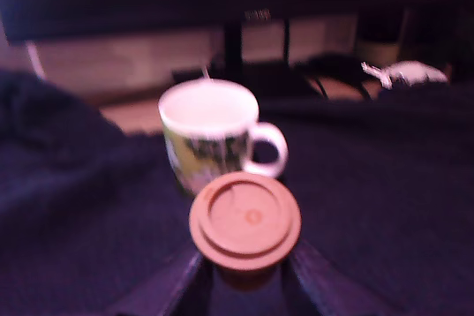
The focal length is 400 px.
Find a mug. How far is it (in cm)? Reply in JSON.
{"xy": [208, 134], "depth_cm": 30.3}
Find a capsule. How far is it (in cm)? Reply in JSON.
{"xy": [244, 221], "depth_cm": 10.1}
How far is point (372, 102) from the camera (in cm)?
43.5
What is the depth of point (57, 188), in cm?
31.3
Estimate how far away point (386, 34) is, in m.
0.60
